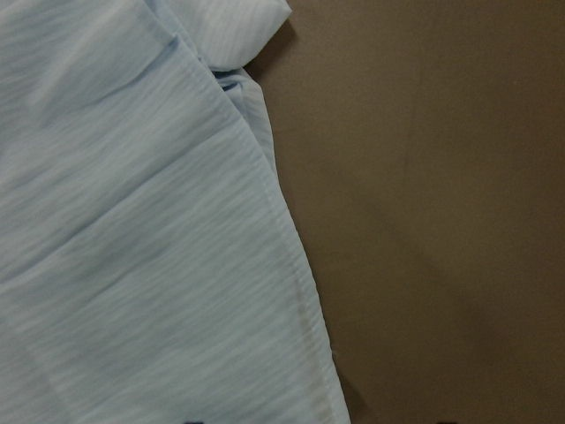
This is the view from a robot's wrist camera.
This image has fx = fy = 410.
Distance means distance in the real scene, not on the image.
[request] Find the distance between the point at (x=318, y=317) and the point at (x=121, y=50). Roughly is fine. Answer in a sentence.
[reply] Measured in 3D, the distance from the point at (x=318, y=317) to the point at (x=121, y=50) is 7 inches.
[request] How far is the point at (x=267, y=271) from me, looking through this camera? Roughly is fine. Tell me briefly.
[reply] The scene depth at the point at (x=267, y=271) is 7 inches.
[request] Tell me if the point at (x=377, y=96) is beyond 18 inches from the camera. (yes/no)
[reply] no
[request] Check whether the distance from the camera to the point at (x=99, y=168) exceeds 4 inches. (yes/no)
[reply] yes
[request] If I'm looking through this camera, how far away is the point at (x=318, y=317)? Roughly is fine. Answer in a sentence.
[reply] Measured from the camera, the point at (x=318, y=317) is 7 inches away.
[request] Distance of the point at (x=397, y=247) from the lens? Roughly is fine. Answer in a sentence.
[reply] Judging by eye, the point at (x=397, y=247) is 7 inches from the camera.
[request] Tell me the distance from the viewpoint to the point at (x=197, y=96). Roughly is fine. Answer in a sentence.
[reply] The z-distance from the camera to the point at (x=197, y=96) is 8 inches.
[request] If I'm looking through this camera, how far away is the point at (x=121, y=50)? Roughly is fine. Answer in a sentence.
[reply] The estimated depth of the point at (x=121, y=50) from the camera is 9 inches.
